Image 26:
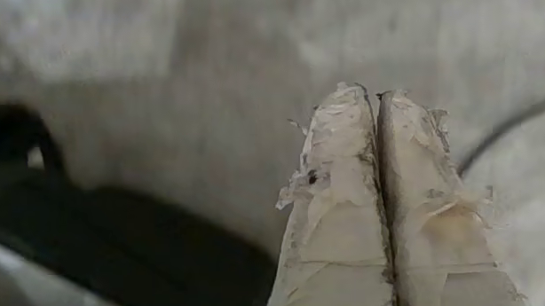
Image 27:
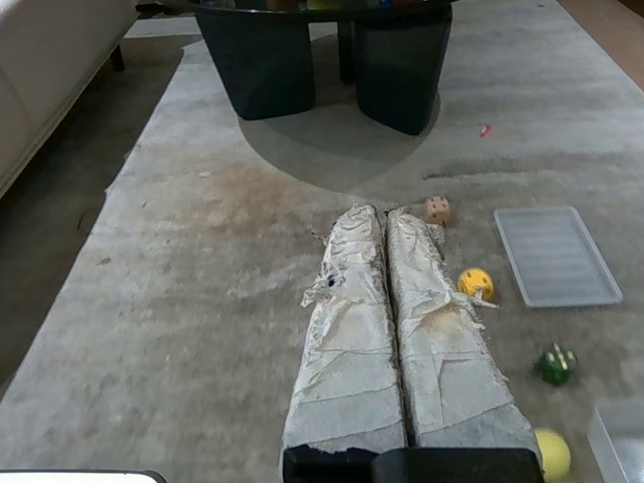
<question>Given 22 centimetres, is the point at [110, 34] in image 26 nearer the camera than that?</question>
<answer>no</answer>
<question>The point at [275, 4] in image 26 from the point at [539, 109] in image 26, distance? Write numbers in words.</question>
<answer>twenty-five centimetres</answer>
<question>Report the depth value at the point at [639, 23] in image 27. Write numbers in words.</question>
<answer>one hundred seventy-five centimetres</answer>
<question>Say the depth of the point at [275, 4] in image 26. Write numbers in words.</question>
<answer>forty-nine centimetres</answer>
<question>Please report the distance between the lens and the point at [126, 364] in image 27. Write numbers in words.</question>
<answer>eighty-seven centimetres</answer>
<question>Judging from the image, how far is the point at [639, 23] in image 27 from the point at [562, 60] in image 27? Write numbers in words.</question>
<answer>forty-eight centimetres</answer>
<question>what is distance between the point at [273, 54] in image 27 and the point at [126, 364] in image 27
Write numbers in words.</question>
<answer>eighty-six centimetres</answer>
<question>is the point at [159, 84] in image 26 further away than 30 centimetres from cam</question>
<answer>yes</answer>
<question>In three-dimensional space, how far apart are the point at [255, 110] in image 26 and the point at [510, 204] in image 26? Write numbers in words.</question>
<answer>twenty-six centimetres</answer>
